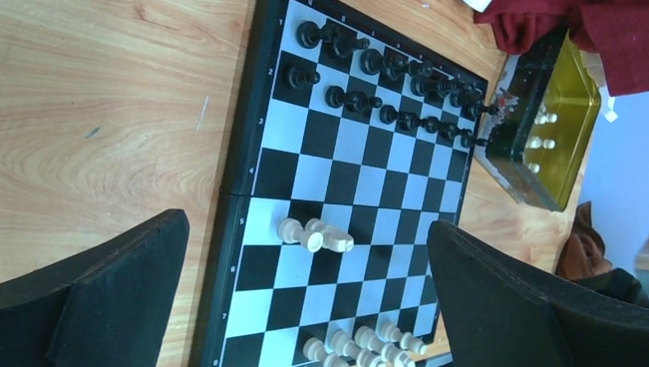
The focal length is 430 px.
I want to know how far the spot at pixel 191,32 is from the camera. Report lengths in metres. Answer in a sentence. Measured from the camera, the spot at pixel 191,32 is 0.24 m away.
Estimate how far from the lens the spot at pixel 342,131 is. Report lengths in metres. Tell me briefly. The spot at pixel 342,131 sits 0.32 m from the camera.
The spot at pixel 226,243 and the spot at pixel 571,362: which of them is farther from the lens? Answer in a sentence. Of the spot at pixel 226,243 and the spot at pixel 571,362, the more distant from the viewpoint is the spot at pixel 226,243.
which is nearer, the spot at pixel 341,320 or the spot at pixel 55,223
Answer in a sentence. Comparing the spot at pixel 341,320 and the spot at pixel 55,223, the smaller distance from the camera belongs to the spot at pixel 55,223.
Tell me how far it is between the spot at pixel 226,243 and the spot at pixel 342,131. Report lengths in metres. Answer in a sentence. The spot at pixel 342,131 lies at a distance from the spot at pixel 226,243 of about 0.12 m.
